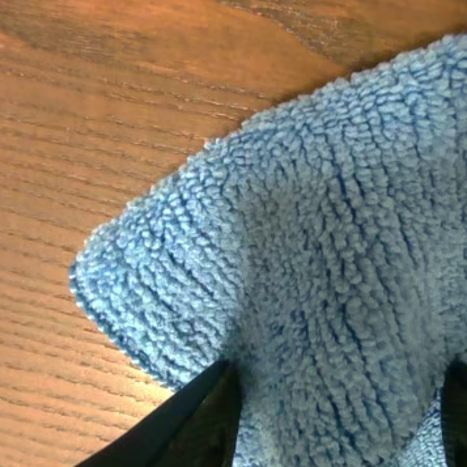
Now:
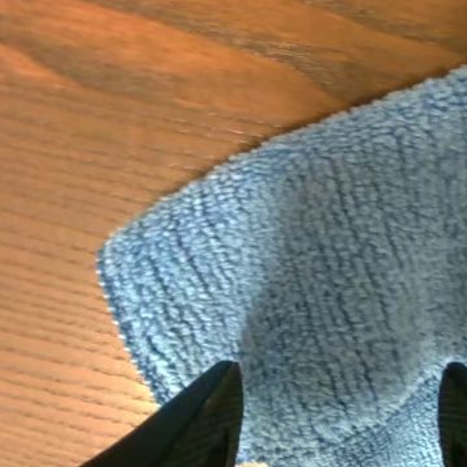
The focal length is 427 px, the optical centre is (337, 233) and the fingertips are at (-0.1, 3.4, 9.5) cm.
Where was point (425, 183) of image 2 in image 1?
[443, 164]
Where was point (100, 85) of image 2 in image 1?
[50, 45]
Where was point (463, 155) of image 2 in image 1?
out of view
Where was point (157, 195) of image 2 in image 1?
[125, 179]
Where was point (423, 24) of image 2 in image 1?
out of view
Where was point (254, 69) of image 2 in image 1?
[234, 27]
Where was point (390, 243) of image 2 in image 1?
[404, 240]
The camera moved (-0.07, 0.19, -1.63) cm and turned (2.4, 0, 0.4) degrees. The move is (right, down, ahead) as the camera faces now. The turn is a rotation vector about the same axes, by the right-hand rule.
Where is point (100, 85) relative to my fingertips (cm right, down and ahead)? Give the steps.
Match in image 1: (50, 45)
Lens distortion: small
Corrected for the turn = (50, 45) rotated by (-2.4, 0, -0.4) degrees = (54, 68)
Disparity in x = 54 − 100 = -46 px
Pixels from centre = 54 − 337 = -283 px
Depth = (focal length × move right − pixels from centre × move ahead) ÷ disparity = (427 × (-0.07) − (-283) × (-1.63)) ÷ (-46) = (-29.89 − 461.29) ÷ (-46) = -491.18 ÷ (-46) = 10.7 cm
Right of the camera = (x − centre x) × depth ÷ focal length = (100 − 337) × 10.7 ÷ 427 = -5.9 cm
Down from the camera = (y − centre y) × depth ÷ focal length = (85 − 233) × 10.7 ÷ 427 = -3.7 cm
From the fingertips = (right, down, depth) − fingertips = (-5.9, -3.7, 10.7) − (-0.1, 3.4, 9.5) = (-5.8, -7.1, 1.2) cm
Would the fingertips close on that exact spot? no
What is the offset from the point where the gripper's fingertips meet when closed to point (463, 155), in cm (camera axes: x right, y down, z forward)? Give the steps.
Match in image 1: out of view, so can't triangulate
Depth ≈ 9.8 cm
Right of the camera = (x − centre x) × depth ÷ focal length = (463 − 337) × 9.8 ÷ 427 = 2.9 cm
Down from the camera = (y − centre y) × depth ÷ focal length = (155 − 233) × 9.8 ÷ 427 = -1.8 cm
From the fingertips = (right, down, depth) − fingertips = (2.9, -1.8, 9.8) − (-0.1, 3.4, 9.5) = (3.0, -5.2, 0.3) cm
Would the fingertips close on that exact spot? no
